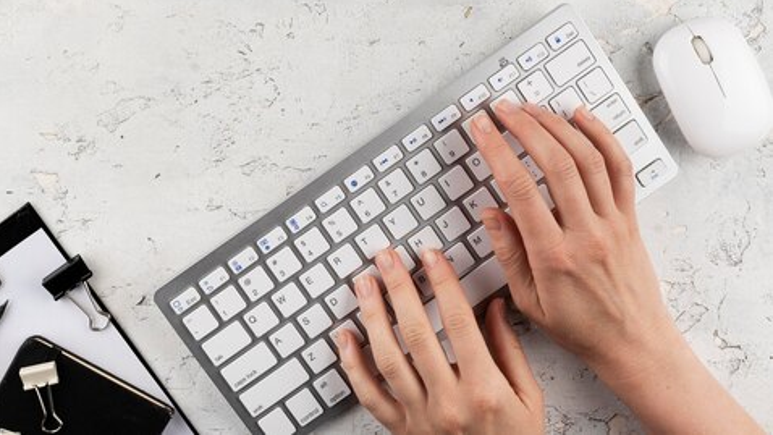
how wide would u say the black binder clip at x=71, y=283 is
About 0.026 metres, judging by the image.

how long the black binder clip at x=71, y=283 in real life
Best guess, 0.043 metres.

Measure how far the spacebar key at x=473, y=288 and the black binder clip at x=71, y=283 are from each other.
I'd say 0.228 metres.

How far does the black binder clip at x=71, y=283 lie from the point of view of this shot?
The depth is 0.802 metres.

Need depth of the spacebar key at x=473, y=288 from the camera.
0.802 metres from the camera.

